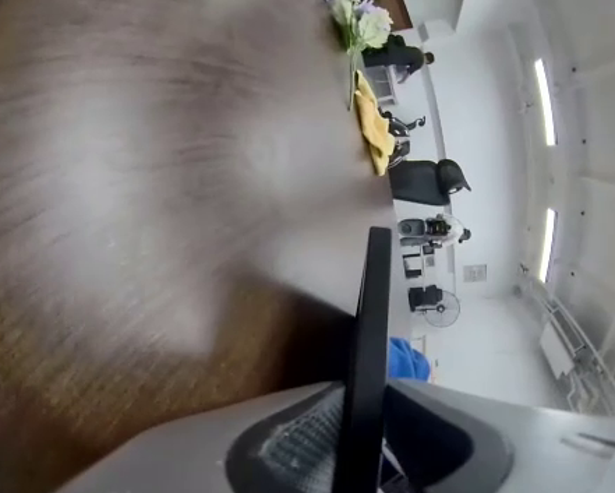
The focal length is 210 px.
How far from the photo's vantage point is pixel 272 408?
70 mm

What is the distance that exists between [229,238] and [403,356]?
0.589 ft

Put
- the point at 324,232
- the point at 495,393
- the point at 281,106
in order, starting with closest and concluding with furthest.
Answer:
the point at 281,106
the point at 324,232
the point at 495,393

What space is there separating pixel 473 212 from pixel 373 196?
14.744ft

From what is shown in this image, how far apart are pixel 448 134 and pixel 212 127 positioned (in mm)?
4636

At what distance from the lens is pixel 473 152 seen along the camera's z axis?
3.14 m

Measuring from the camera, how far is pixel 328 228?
0.691ft

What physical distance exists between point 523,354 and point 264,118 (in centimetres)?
461.7

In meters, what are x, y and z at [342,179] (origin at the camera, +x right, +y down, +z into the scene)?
(0.042, -0.086, 0.263)

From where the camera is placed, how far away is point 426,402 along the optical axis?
6.0 cm

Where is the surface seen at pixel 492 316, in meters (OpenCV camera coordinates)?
(3.897, 1.403, 3.184)

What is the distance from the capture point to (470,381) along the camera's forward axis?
220.9 centimetres

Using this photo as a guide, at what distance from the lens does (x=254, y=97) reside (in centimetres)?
13.6

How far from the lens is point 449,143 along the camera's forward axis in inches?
130.09

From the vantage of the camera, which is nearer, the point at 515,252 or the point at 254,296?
the point at 254,296

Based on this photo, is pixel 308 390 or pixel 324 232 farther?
pixel 324 232

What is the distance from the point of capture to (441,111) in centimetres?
316.9

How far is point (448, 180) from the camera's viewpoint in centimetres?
100.9

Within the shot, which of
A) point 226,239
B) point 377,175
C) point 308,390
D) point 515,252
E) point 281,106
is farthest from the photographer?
point 515,252

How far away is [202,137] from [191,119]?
1.1 centimetres

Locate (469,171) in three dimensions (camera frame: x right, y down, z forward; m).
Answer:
(3.045, -1.615, 3.291)

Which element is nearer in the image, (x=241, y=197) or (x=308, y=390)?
(x=308, y=390)

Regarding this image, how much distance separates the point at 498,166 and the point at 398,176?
386.8 centimetres
